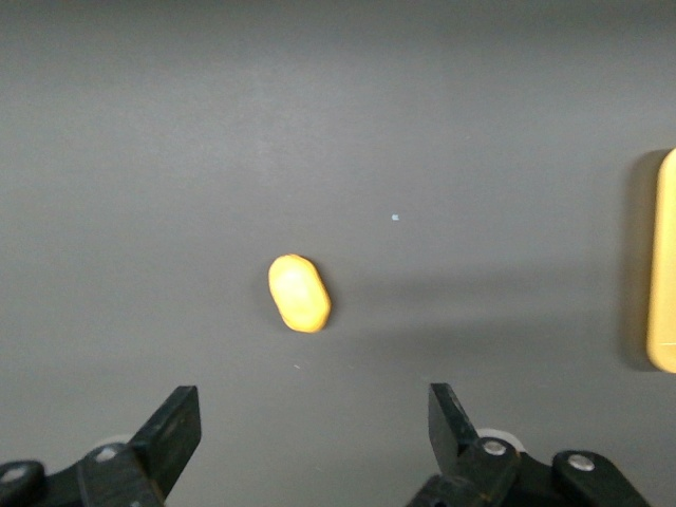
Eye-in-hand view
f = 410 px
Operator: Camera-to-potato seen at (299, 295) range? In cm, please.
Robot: 44.6 cm
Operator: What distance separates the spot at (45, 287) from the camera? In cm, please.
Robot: 50.7 cm
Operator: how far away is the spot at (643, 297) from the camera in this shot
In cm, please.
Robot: 48.5 cm
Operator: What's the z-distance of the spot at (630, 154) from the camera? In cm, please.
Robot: 46.1 cm
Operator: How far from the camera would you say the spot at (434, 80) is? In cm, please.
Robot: 45.6 cm
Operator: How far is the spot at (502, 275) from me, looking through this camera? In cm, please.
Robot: 48.7 cm
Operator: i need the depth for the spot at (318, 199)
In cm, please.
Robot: 48.1 cm
